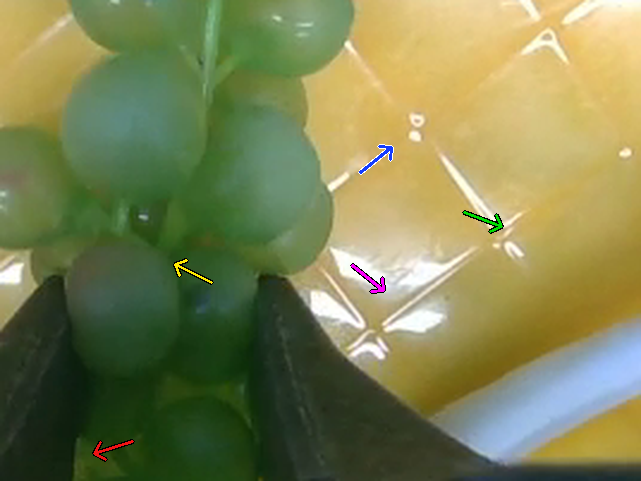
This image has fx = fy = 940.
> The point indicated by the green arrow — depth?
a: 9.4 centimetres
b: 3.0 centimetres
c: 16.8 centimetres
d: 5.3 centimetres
c
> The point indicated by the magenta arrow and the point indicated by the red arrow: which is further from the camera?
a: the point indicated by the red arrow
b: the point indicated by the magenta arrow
b
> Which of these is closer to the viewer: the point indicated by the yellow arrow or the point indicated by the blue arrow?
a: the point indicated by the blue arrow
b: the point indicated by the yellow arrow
b
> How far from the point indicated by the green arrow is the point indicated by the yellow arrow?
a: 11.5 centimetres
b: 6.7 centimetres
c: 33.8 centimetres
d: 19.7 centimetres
b
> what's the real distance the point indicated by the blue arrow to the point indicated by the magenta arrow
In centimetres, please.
2.6 centimetres
